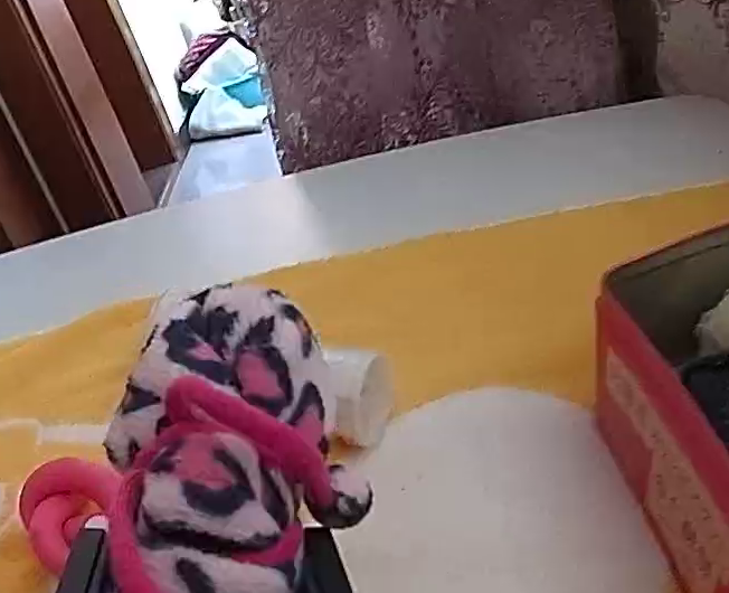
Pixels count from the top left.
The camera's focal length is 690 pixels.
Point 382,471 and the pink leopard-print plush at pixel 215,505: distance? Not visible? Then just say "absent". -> About 16.9 cm.
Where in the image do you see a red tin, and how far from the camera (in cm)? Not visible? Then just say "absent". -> 718,527, 15.8 cm
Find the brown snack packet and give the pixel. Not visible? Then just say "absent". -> absent
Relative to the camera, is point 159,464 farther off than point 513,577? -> No.
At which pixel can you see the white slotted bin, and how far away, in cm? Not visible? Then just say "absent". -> absent
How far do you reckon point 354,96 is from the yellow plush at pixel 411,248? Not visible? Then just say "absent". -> absent
